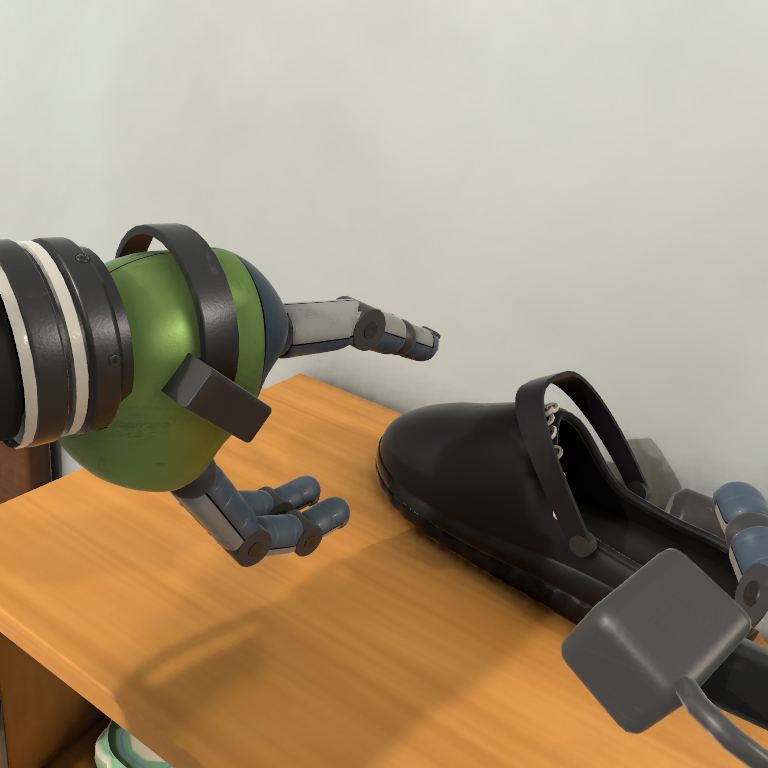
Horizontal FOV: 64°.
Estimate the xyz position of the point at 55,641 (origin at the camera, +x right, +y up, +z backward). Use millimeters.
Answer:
(-149, -116, -277)

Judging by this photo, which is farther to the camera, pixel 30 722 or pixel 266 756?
pixel 30 722

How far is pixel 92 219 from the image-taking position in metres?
0.711

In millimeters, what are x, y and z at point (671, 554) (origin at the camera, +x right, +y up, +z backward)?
(51, -30, -109)

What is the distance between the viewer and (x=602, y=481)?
0.394 metres

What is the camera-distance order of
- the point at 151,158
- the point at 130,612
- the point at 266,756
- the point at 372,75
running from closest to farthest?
1. the point at 266,756
2. the point at 130,612
3. the point at 372,75
4. the point at 151,158

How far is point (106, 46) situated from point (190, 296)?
0.587m

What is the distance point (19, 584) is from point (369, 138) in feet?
1.349

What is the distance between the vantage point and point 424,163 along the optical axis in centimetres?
50.1

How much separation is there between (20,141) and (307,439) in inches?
22.13

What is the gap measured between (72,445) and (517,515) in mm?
240

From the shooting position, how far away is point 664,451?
1.550 ft

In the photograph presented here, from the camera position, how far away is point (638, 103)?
0.417 m

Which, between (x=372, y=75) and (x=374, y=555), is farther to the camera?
(x=372, y=75)

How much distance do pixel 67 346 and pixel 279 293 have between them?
455mm

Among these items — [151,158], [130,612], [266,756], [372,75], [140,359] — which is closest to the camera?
[140,359]

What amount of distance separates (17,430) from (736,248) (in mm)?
431

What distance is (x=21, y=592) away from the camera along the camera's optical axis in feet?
0.980

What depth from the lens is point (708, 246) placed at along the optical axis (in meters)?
0.421

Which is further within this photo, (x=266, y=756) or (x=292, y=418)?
(x=292, y=418)

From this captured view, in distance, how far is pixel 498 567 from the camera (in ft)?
1.188

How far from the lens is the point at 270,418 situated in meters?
0.503

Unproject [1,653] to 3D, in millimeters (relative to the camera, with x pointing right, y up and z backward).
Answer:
(-227, -160, -364)
